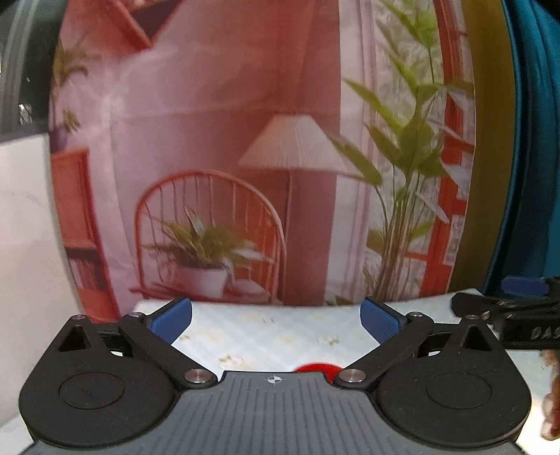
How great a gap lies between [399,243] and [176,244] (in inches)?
21.69

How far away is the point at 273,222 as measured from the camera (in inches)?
23.19

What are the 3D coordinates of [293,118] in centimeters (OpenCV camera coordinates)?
(4.1, -23.9, 50.9)

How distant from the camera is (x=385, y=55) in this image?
44.2 cm

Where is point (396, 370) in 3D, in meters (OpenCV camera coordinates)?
(0.033, 0.037, 0.057)

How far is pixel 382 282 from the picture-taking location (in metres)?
0.627

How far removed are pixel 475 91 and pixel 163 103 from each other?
2.462 ft

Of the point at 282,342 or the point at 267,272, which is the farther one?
the point at 267,272

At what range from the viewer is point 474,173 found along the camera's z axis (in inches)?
20.22

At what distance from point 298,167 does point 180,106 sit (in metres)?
0.298

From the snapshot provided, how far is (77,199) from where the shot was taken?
576 millimetres

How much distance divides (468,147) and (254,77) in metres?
0.535

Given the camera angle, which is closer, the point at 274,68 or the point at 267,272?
the point at 274,68

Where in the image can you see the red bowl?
(316,368)

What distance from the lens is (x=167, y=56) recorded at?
46.1 cm

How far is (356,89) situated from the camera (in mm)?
480

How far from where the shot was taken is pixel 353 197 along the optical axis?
56.1cm

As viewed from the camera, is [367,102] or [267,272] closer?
[367,102]
